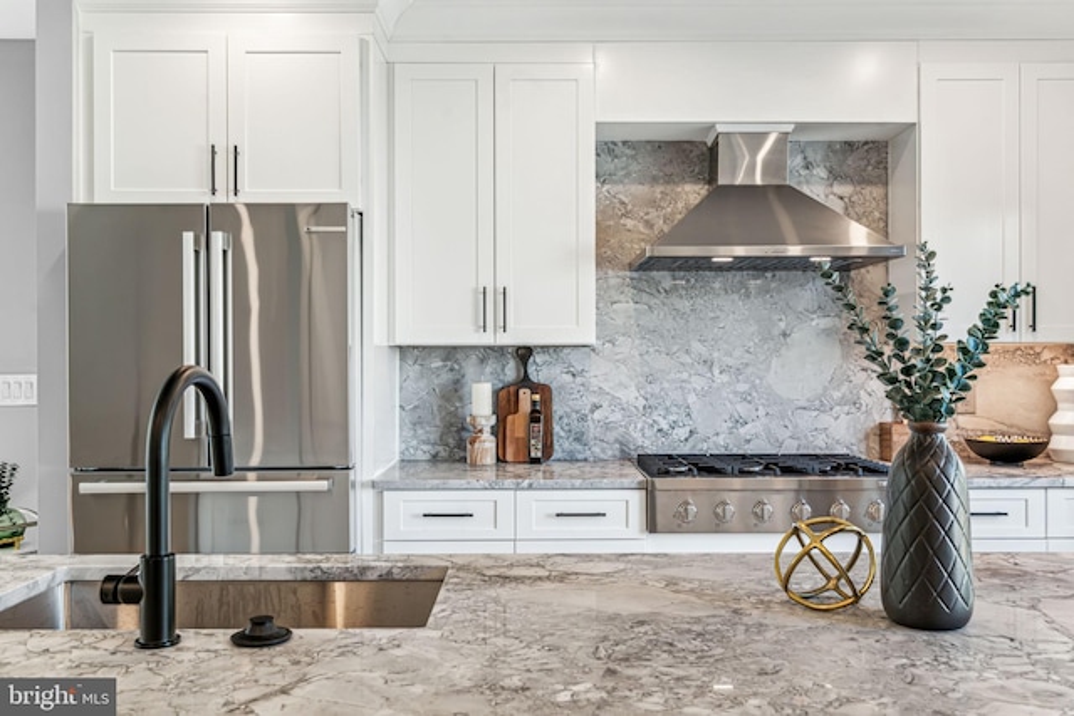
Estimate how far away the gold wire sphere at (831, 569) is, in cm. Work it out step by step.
Endpoints: (773, 563), (877, 563)
True span ≈ 16.3 cm
Span in the image = 877 - 773 = 104 px
Focal length ≈ 850 px
Distance from the camera = focal length * true span / span in the image = 850 * 16.3 / 104 = 133.2 cm
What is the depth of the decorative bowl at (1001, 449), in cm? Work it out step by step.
Endpoints: (964, 440), (1049, 440)
True span ≈ 31.7 cm
Span in the image = 1049 - 964 = 85 px
Distance from the camera = focal length * true span / span in the image = 850 * 31.7 / 85 = 317.0 cm
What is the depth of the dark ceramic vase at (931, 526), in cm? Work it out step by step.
Endpoints: (926, 422), (926, 630)
True span ≈ 29.4 cm
Span in the image = 630 - 422 = 208 px
Distance from the camera = focal length * true span / span in the image = 850 * 29.4 / 208 = 120.1 cm
